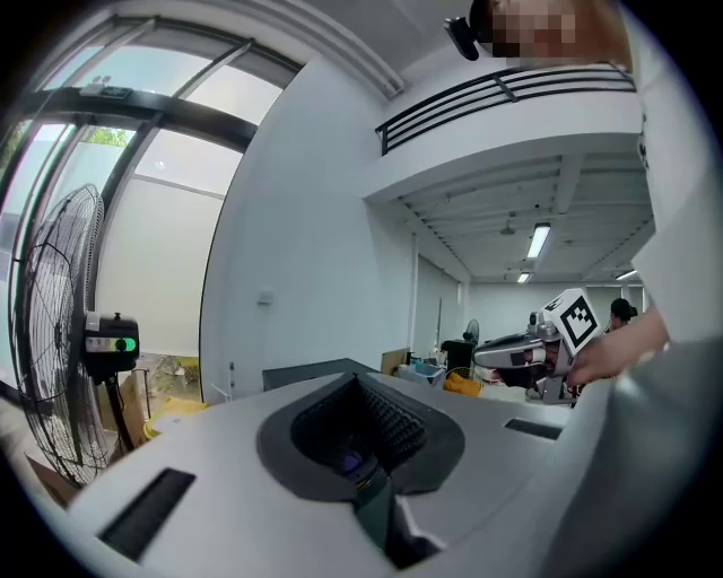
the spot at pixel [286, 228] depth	1.087 m
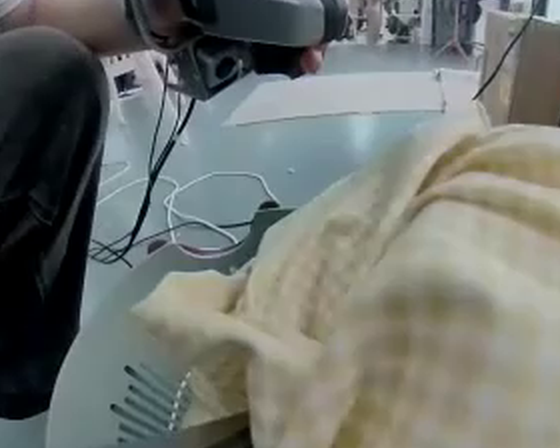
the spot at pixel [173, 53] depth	0.207 m
